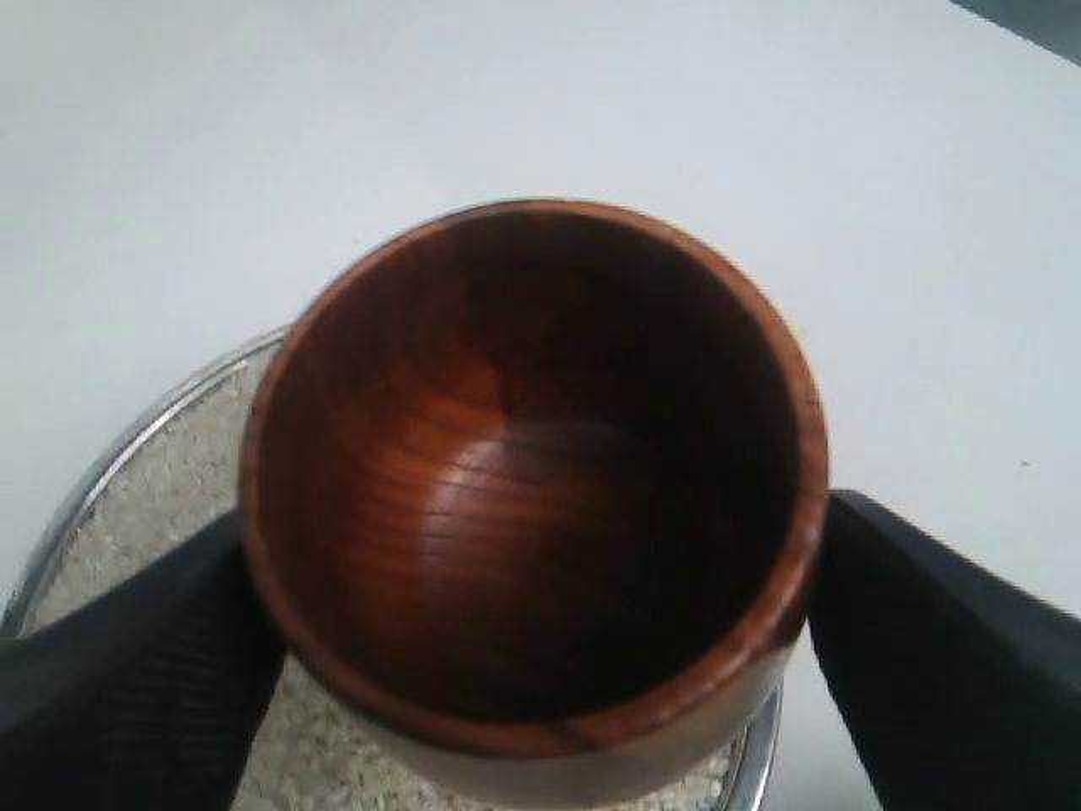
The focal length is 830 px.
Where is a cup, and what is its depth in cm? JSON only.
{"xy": [534, 460], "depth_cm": 14.4}
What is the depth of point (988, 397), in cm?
29.6
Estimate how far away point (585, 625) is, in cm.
13.0
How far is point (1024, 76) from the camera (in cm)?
38.7
